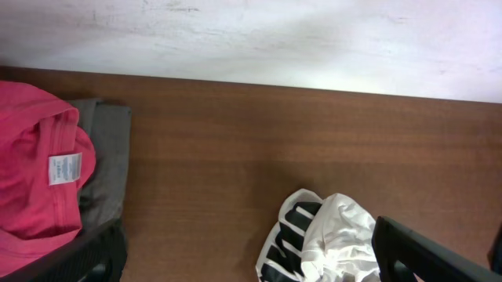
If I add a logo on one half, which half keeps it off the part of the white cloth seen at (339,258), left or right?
left
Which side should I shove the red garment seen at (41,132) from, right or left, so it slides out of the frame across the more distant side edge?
left
